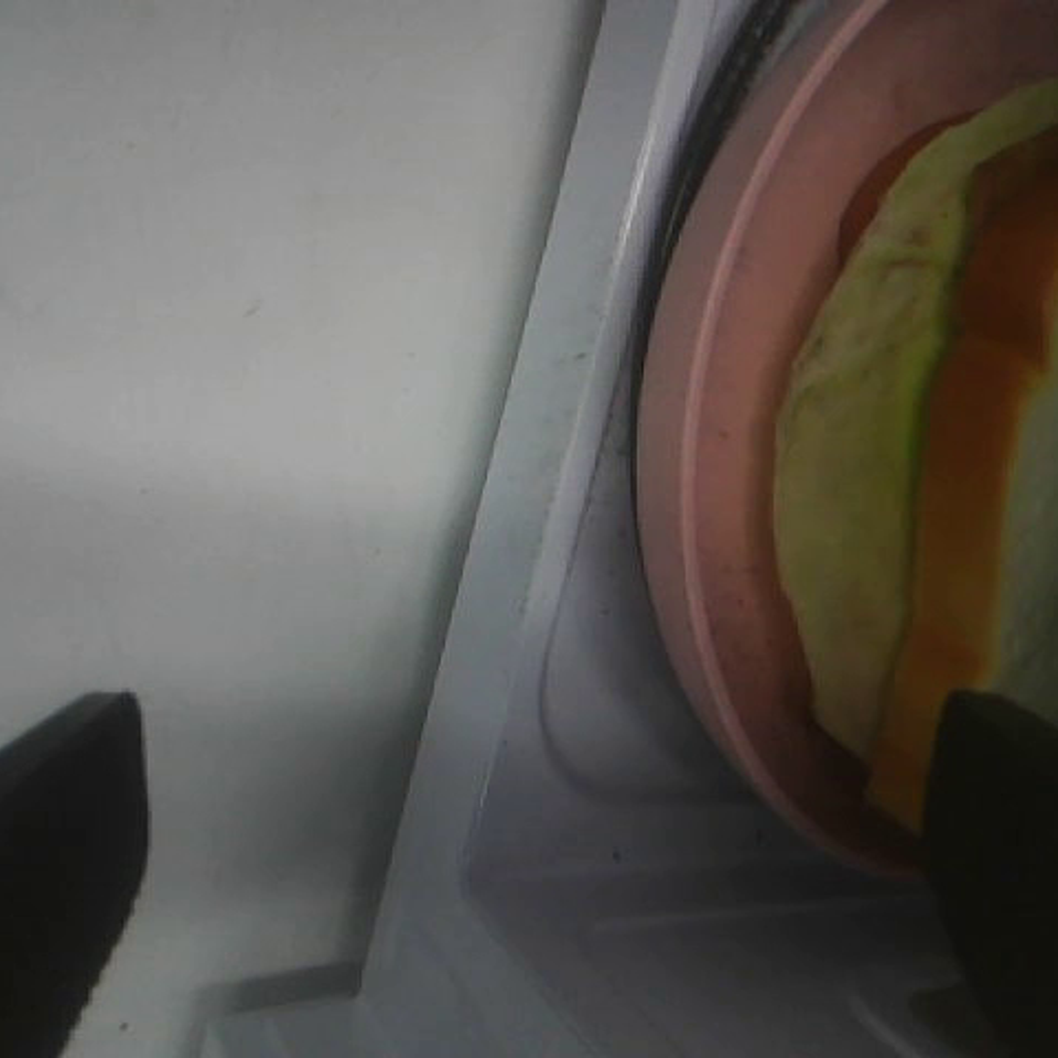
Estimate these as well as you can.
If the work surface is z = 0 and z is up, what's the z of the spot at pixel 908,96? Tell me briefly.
It's 6.4 centimetres up.

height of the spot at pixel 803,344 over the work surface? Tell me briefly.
Its height is 6.5 centimetres.

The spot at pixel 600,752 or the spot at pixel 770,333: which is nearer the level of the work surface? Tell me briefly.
The spot at pixel 600,752 is lower.

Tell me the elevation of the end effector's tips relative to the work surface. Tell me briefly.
The drop is 13.6 centimetres.

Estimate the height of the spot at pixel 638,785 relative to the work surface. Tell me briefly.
It's 3.4 centimetres up.

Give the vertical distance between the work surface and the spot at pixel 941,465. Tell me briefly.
Its height is 9.0 centimetres.

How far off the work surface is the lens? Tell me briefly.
It's 23.1 centimetres up.

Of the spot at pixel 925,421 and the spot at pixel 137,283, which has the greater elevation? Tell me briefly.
The spot at pixel 925,421 is higher.

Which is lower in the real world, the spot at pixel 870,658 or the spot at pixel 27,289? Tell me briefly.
It's the spot at pixel 27,289.

